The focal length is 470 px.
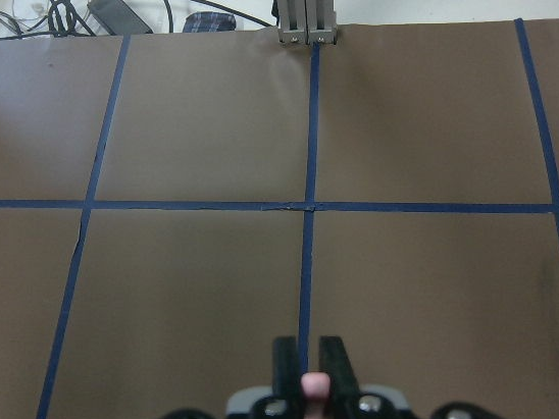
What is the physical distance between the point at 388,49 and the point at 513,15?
0.750 feet

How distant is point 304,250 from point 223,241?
0.083m

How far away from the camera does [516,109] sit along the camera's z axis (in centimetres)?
51.0

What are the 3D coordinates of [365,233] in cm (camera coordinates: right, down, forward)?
(8.6, 2.4, 47.5)

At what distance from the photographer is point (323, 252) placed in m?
0.473

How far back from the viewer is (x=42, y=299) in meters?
0.485

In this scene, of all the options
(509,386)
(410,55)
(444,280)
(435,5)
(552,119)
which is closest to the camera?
(509,386)

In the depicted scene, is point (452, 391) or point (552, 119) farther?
point (552, 119)

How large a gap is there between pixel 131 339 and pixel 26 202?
0.208 metres

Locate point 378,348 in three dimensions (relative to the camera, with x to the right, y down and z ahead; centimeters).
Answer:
(9.0, 12.5, 43.5)

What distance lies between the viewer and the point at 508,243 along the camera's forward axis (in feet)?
1.502

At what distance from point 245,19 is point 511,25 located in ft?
1.151

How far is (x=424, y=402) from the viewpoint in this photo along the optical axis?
1.361 ft

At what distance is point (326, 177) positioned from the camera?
19.79 inches

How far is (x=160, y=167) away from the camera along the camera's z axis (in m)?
0.528

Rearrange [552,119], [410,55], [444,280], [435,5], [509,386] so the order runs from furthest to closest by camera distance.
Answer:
[435,5]
[410,55]
[552,119]
[444,280]
[509,386]

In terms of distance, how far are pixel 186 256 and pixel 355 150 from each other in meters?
0.211

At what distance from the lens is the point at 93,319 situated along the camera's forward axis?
1.548 feet

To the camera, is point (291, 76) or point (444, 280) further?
point (291, 76)

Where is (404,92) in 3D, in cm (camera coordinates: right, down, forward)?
(14.0, -13.2, 53.2)

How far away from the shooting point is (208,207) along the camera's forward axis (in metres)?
0.504

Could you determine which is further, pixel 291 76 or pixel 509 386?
pixel 291 76

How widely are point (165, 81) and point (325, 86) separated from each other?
195mm
